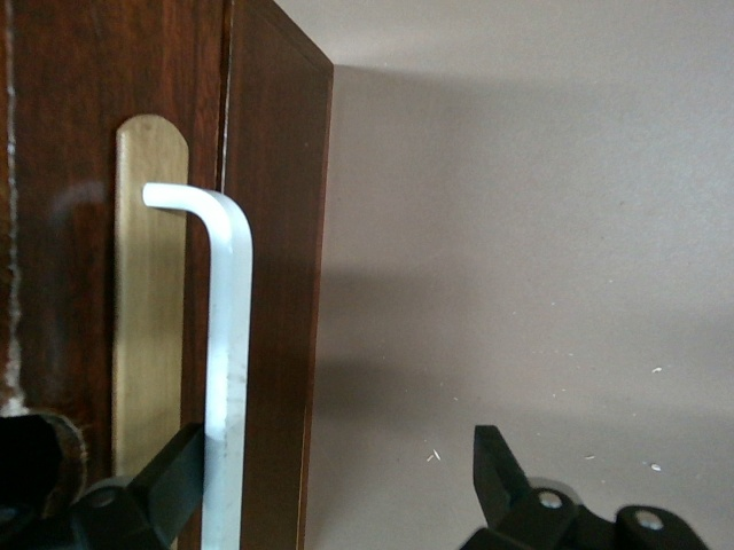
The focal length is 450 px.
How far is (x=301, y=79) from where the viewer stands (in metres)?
0.234

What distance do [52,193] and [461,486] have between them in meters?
0.256

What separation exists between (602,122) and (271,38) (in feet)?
0.567

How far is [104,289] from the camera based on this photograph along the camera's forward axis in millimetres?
130

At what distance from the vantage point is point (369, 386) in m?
0.283

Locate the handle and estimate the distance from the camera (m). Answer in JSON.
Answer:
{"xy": [226, 343], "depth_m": 0.132}

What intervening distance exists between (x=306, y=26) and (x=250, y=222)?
0.154 m

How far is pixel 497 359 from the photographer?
0.258 metres

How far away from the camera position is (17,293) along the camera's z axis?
4.18 inches

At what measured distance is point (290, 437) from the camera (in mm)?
263

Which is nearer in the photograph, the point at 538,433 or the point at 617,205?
the point at 617,205

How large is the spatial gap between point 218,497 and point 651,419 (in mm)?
222

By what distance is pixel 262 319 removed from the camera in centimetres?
21.9

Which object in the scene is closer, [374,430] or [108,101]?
[108,101]

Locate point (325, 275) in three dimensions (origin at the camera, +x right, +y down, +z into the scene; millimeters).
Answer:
(-29, -3, 286)

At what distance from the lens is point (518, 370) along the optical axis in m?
0.255

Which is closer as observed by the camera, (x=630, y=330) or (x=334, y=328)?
(x=630, y=330)

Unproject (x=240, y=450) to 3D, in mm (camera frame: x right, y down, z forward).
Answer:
(-42, 55, 142)

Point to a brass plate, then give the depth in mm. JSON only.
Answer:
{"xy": [147, 297], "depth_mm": 141}
